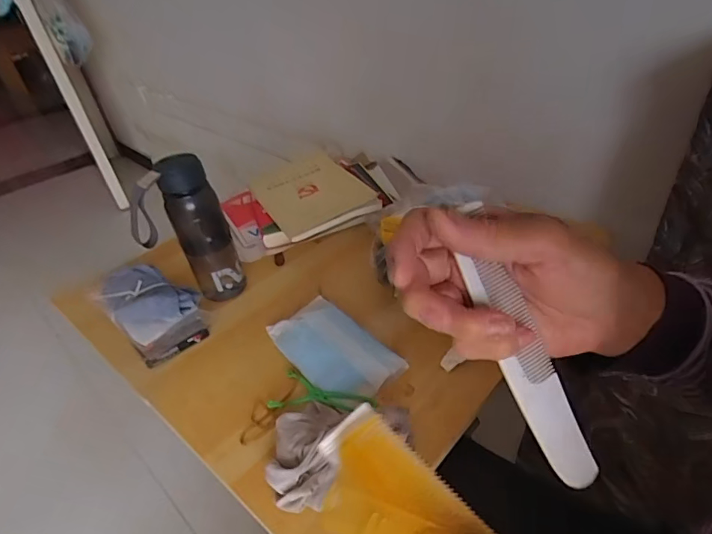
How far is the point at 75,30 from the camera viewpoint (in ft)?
6.195

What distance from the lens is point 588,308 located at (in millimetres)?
224

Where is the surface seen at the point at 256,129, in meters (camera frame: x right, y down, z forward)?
(-0.345, -0.485, 1.673)

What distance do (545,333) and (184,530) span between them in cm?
102.9

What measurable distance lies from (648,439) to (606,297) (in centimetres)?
51.4

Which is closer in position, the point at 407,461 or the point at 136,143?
the point at 407,461

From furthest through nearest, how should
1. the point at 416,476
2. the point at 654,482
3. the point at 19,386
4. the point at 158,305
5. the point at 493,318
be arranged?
the point at 19,386 > the point at 158,305 > the point at 654,482 > the point at 416,476 > the point at 493,318

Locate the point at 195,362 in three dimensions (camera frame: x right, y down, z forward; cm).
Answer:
(-21.9, 13.2, 66.2)

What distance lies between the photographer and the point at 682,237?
2.017ft

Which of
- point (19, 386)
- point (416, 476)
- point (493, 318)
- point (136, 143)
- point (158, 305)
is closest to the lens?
point (493, 318)

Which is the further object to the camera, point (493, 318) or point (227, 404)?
point (227, 404)

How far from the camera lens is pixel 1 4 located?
1798 millimetres

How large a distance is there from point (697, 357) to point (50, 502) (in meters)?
1.267

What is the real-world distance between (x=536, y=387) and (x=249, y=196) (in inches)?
34.79

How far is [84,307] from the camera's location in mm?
767

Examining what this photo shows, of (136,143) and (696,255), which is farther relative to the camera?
(136,143)

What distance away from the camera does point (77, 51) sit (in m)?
1.948

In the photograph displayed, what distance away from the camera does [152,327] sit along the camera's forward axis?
676 millimetres

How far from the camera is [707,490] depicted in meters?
0.542

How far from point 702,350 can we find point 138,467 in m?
1.197

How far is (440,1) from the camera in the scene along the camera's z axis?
51.9 centimetres

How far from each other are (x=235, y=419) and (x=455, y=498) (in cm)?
36.9

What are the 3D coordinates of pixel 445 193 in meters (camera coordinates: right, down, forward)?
(0.137, -0.112, 0.693)
